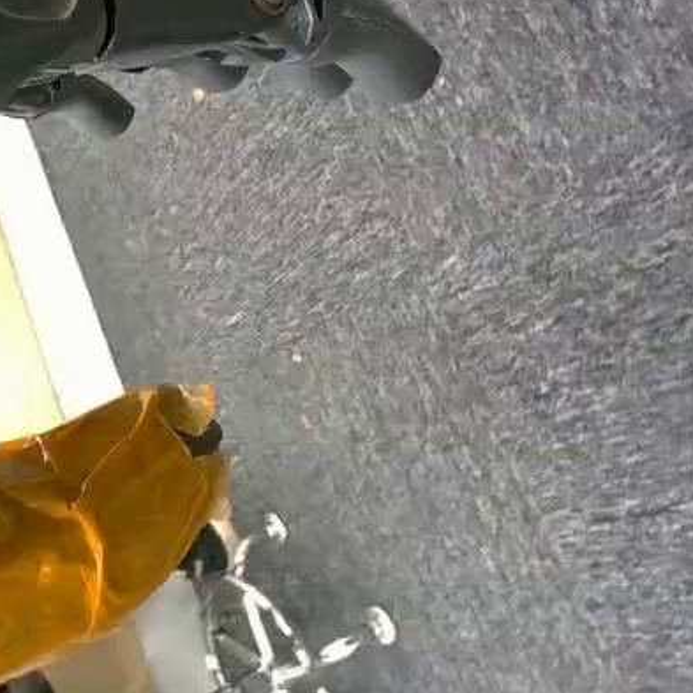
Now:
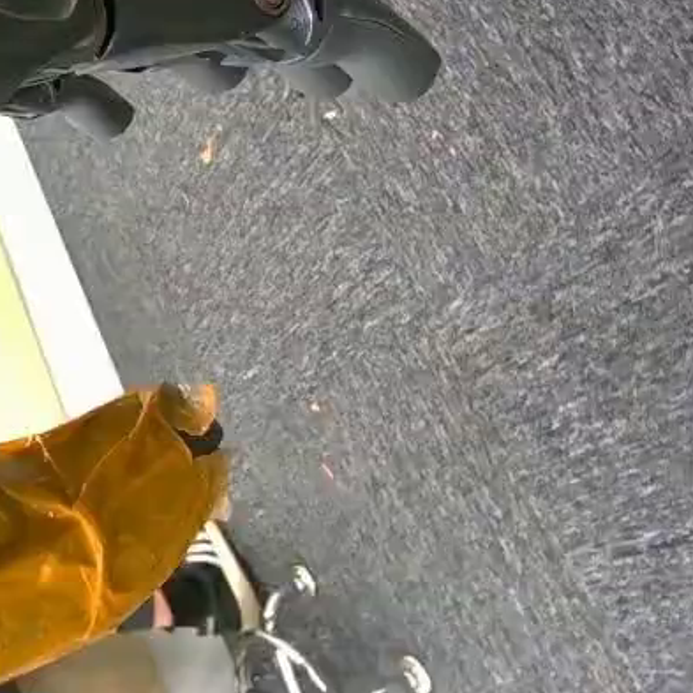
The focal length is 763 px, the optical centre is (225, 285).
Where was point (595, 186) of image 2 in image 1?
[608, 145]
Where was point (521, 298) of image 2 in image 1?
[519, 259]
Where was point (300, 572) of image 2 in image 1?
[272, 519]
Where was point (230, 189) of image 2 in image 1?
[222, 129]
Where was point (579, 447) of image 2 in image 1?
[566, 412]
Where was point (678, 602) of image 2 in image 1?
[651, 569]
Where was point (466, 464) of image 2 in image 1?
[448, 423]
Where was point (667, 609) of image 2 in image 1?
[640, 575]
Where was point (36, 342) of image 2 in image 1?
[13, 278]
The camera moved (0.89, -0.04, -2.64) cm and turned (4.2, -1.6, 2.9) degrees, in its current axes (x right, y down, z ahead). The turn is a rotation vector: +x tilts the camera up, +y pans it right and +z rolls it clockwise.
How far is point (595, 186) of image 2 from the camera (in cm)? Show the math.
In image 1: (608, 145)
Lens distortion: small
With the camera's turn undone = (608, 145) rotated by (-4.2, 1.6, -2.9) degrees = (624, 181)
Parallax in x = 624 − 595 = 29 px
Pixels from centre = 624 − 225 = 399 px
Depth = (focal length × move right − pixels from centre × move ahead) ÷ parallax = (763 × 0.89 − 399 × (-2.64)) ÷ 29 = (679.07 − (-1053.36)) ÷ 29 = 1732.43 ÷ 29 = 59.7 cm
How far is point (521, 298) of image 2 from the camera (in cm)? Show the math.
In image 1: (519, 259)
Lens distortion: small
With the camera's turn undone = (519, 259) rotated by (-4.2, 1.6, -2.9) degrees = (543, 299)
Parallax in x = 543 − 521 = 22 px
Pixels from centre = 543 − 225 = 318 px
Depth = (focal length × move right − pixels from centre × move ahead) ÷ parallax = (763 × 0.89 − 318 × (-2.64)) ÷ 22 = (679.07 − (-839.52)) ÷ 22 = 1518.59 ÷ 22 = 69.0 cm
